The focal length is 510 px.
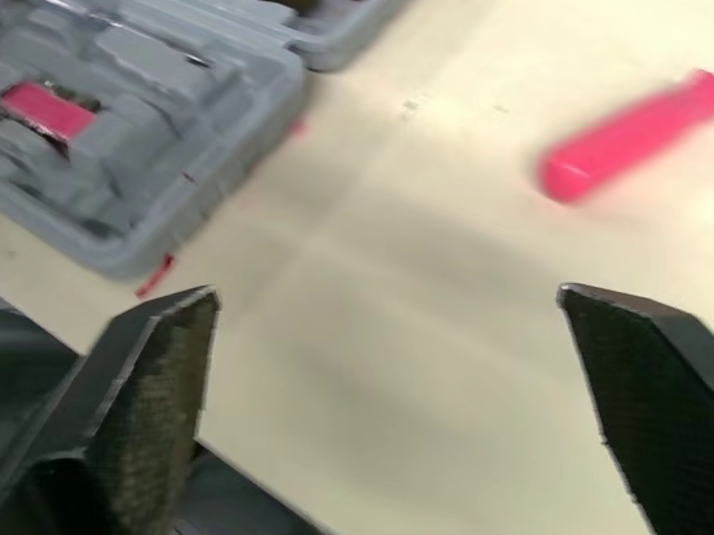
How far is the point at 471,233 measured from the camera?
7.40 inches

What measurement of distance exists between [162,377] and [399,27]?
226 mm

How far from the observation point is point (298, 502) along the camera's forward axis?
0.144 metres

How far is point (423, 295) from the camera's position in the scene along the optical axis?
0.176 m

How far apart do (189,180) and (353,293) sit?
73 millimetres

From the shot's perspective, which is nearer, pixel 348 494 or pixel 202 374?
pixel 202 374

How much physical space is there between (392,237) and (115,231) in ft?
0.339

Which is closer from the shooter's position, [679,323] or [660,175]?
[679,323]

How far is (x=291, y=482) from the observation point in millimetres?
147

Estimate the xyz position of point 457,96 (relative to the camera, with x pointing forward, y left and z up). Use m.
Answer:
(0.224, -0.044, 0.075)

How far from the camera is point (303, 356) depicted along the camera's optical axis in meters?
0.167

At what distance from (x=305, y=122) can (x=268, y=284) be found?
7.9cm

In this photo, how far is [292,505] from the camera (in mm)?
145

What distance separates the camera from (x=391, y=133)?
21.4 centimetres

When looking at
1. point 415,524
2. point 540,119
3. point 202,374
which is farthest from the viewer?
point 540,119

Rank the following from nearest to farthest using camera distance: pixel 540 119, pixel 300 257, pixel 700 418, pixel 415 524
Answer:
pixel 700 418
pixel 415 524
pixel 300 257
pixel 540 119

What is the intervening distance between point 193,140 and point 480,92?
125 millimetres

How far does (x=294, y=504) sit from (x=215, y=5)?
0.218 metres

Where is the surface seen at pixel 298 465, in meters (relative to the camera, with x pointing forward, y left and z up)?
(0.149, 0.018, -0.059)

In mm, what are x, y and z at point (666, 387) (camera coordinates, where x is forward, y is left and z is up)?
(69, -42, -16)

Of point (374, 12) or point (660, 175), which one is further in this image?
point (374, 12)

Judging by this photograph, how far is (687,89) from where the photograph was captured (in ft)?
0.656

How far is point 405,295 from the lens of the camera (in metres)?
0.176
